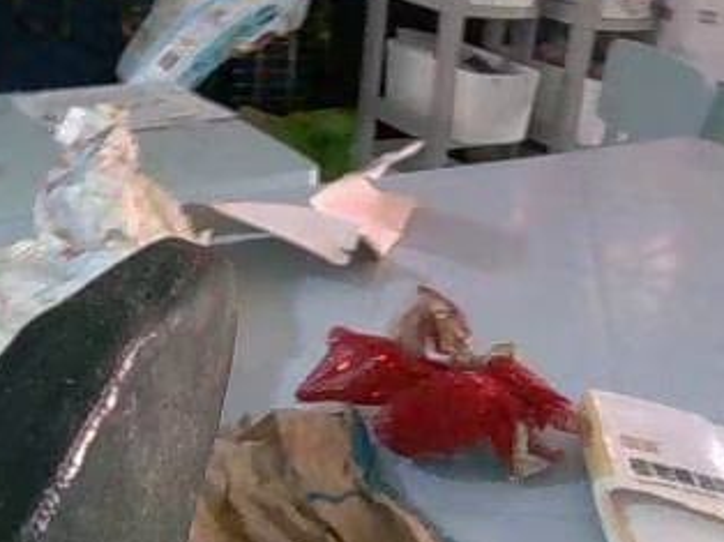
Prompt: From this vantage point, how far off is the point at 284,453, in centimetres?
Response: 28.9 centimetres

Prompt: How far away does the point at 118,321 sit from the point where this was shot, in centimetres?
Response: 7.7 centimetres

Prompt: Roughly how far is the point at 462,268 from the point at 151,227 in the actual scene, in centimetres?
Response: 17.9 centimetres

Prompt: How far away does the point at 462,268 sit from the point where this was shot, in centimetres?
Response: 48.5 centimetres

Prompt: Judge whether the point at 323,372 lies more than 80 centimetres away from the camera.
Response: No

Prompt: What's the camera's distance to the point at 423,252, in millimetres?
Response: 499 millimetres

